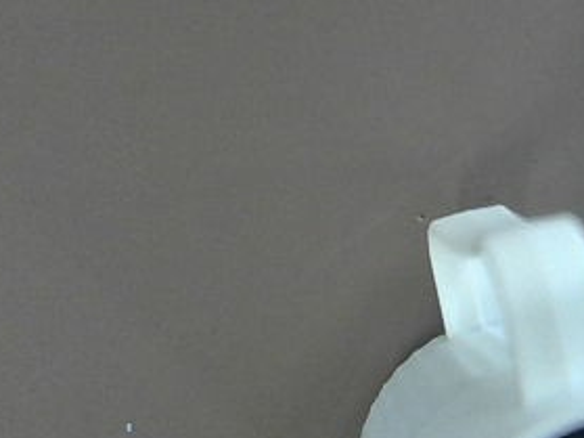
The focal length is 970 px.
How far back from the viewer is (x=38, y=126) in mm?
250

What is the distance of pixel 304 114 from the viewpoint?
24.9 cm

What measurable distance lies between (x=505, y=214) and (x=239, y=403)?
0.084m

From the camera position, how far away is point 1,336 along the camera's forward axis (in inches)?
10.07

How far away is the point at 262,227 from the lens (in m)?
0.253

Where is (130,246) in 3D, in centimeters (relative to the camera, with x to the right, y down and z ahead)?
(-4.1, 0.7, 25.3)

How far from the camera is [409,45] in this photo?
0.247 metres

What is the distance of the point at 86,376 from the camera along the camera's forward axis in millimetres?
257

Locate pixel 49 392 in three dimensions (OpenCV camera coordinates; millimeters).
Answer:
(-61, 43, 257)

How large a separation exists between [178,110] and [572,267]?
0.343ft

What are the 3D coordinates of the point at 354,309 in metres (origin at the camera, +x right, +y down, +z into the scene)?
(0.016, 0.023, 0.255)

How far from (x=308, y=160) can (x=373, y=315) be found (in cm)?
4.4

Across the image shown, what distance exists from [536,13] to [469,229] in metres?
0.059

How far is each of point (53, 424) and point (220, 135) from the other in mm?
84

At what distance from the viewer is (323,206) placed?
252mm

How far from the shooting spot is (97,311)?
255 mm

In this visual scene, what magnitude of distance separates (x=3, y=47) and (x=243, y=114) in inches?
2.44

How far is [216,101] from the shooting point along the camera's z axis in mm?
249
